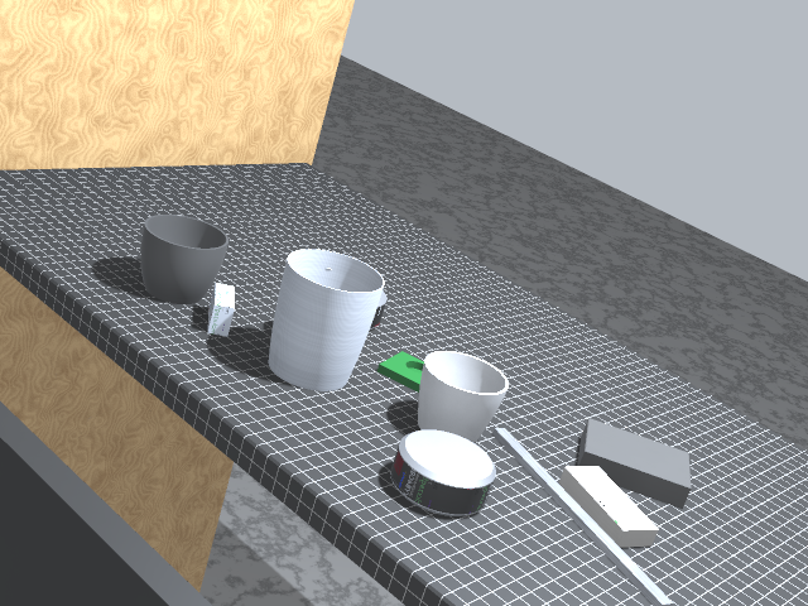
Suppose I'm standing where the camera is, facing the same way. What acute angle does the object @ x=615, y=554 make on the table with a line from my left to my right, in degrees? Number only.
62
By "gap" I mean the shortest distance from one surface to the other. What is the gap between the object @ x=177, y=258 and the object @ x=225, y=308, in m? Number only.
0.008
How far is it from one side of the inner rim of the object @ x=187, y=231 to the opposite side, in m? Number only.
0.080
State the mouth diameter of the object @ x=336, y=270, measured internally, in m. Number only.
0.091
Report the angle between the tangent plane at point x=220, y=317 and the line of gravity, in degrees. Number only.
0
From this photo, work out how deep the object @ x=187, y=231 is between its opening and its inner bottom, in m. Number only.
0.063
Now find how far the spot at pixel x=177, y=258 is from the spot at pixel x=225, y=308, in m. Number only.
0.071
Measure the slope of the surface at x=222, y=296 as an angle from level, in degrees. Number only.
1
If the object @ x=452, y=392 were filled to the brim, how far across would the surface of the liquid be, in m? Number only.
0.075
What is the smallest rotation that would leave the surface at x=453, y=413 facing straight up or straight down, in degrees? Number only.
80
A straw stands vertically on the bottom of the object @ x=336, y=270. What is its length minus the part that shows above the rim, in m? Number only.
0.105
